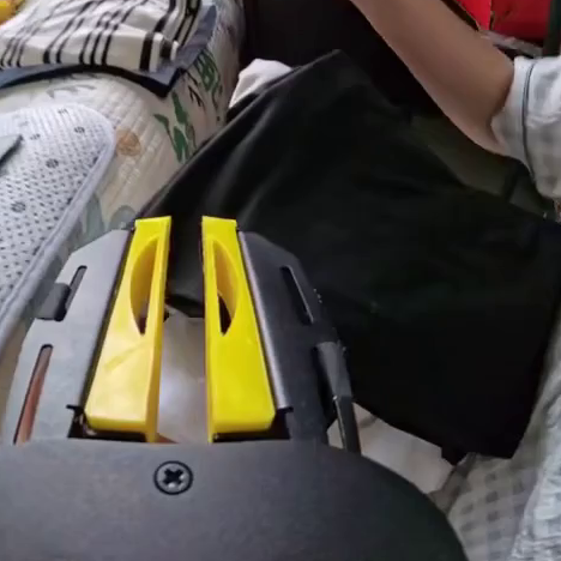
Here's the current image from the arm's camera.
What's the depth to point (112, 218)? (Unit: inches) 15.1
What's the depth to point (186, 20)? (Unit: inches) 24.4
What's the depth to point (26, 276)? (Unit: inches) 9.7
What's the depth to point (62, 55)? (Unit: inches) 18.5
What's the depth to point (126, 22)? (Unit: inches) 20.6
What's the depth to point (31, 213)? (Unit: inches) 10.9
